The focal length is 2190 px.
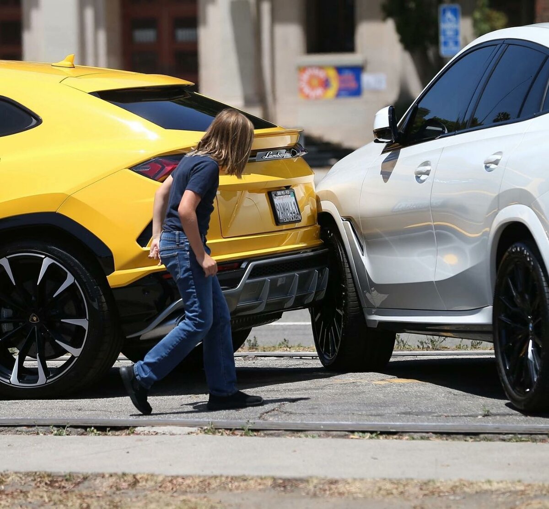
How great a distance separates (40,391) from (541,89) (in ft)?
10.7

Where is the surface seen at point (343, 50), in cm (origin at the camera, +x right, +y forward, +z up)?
(173, 5456, 508)

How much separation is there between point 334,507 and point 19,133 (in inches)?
194

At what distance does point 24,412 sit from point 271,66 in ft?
142

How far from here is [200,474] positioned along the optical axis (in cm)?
804

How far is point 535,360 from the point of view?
9.49m

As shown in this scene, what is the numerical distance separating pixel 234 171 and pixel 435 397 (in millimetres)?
1614

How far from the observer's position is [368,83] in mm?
53187

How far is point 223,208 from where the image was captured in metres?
11.2

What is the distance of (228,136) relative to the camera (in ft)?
33.5

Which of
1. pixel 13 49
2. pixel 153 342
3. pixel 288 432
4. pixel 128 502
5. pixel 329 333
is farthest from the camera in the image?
pixel 13 49

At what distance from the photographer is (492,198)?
9.93m

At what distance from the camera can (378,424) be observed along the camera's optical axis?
9414 millimetres

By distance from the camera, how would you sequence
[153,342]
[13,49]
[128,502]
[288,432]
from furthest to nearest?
[13,49] > [153,342] > [288,432] > [128,502]

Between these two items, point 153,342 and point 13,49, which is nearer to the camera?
point 153,342

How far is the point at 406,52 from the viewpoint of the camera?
5234cm

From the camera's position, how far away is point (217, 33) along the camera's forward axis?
53687mm

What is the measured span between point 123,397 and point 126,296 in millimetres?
922

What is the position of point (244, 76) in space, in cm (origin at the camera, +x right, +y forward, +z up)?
(-73, 5347, 434)

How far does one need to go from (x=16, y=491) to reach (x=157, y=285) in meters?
3.21

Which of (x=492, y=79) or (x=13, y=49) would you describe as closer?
(x=492, y=79)

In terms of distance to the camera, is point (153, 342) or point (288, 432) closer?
point (288, 432)

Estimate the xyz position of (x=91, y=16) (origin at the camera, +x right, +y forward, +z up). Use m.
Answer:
(-4.56, 54.66, 5.94)
